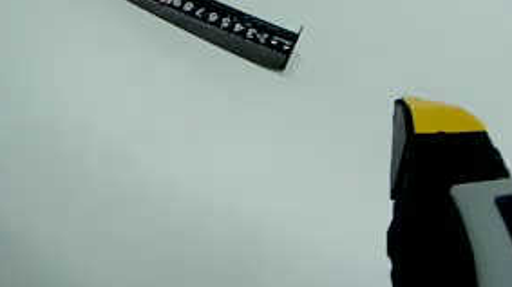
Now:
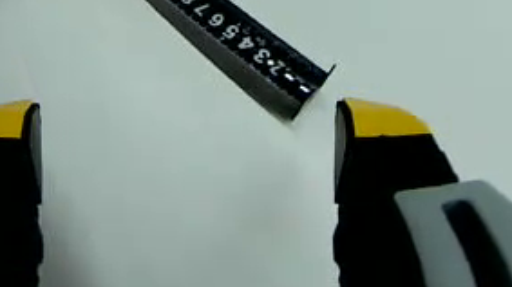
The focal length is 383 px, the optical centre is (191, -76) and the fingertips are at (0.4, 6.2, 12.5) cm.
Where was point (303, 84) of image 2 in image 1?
[285, 44]
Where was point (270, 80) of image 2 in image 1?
[263, 46]
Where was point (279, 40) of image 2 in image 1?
[260, 20]
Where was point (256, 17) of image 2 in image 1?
[239, 9]
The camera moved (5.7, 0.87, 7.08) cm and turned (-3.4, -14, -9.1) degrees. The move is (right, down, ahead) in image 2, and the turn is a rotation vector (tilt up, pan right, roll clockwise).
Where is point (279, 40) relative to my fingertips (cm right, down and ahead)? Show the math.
In image 1: (260, 20)
Lens distortion: small
Without the rotation = (260, 20) rotated by (3.4, 14, 9.1) degrees = (345, 20)
Parallax in x = 345 - 279 = 66 px
Pixels from centre = 345 - 191 = 154 px
Depth = (focal length · move right - pixels from centre · move ahead) / parallax = (383 · 5.7 - 154 · 7.08) / 66 = (2183.1 - 1090.32) / 66 = 1092.78 / 66 = 16.6 cm
Right of the camera ≈ 4.0 cm
Down from the camera ≈ 5.3 cm
Offset = (right, down, depth) - fingertips = (4.0, 5.3, 16.6) - (0.4, 6.2, 12.5) = (3.6, -0.9, 4.1) cm
Between the fingers? no
